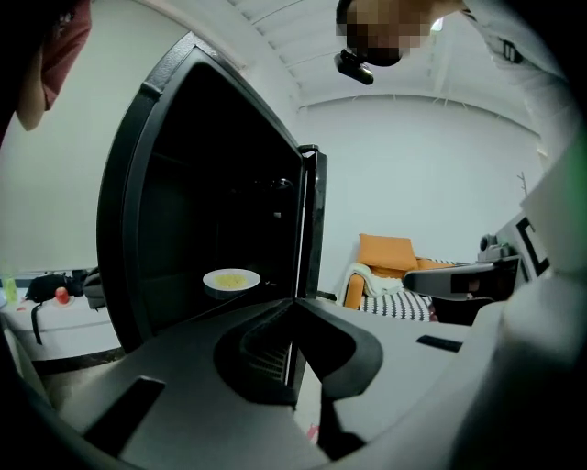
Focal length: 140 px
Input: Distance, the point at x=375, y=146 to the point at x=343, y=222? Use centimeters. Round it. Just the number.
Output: 99
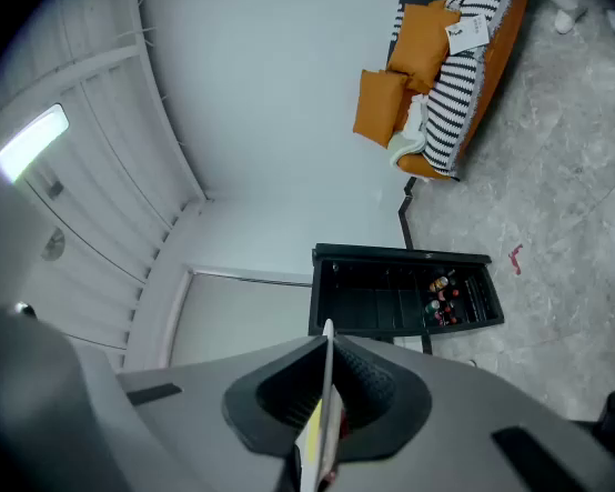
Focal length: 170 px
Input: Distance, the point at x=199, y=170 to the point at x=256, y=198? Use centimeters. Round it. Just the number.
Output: 83
